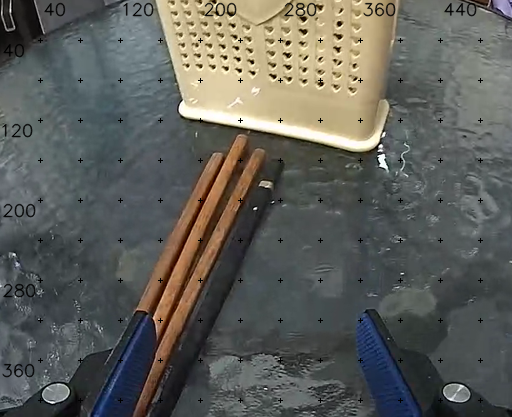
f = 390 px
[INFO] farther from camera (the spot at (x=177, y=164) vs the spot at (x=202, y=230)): spot at (x=177, y=164)
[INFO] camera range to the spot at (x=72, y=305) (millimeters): 160
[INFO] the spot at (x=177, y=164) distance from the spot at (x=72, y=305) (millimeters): 102
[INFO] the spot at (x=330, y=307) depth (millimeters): 153
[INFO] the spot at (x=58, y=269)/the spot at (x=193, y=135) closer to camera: spot at (x=58, y=269)
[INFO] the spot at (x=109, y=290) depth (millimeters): 165
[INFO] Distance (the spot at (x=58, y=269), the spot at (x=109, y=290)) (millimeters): 34
